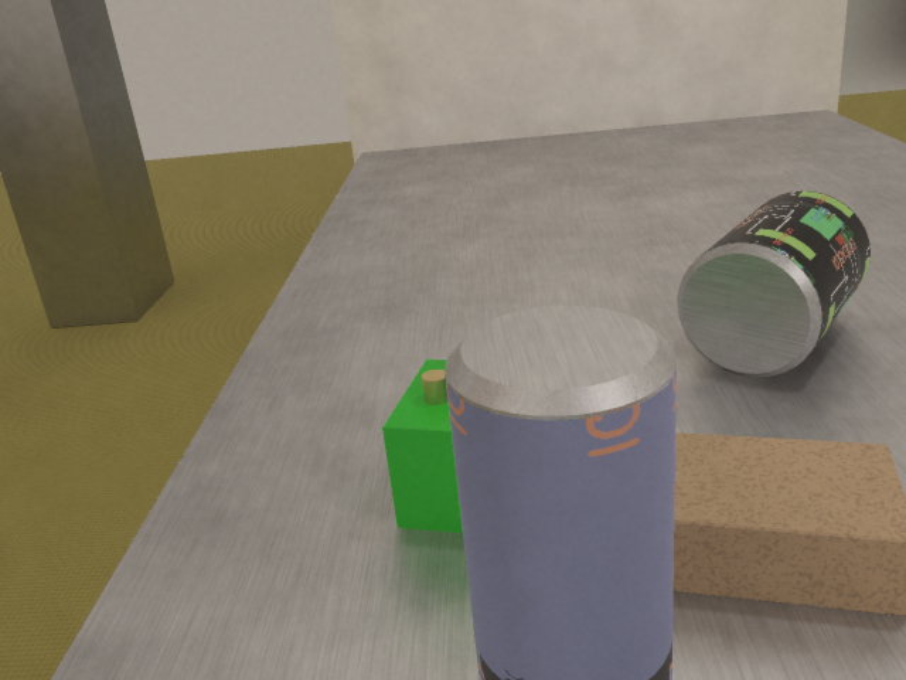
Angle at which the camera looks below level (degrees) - 24 degrees
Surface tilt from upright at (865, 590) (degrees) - 0 degrees
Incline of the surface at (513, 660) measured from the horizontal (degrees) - 90 degrees
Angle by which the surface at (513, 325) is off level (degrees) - 0 degrees
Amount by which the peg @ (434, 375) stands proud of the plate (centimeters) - 1.1 cm
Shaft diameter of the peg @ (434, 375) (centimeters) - 1.1 cm
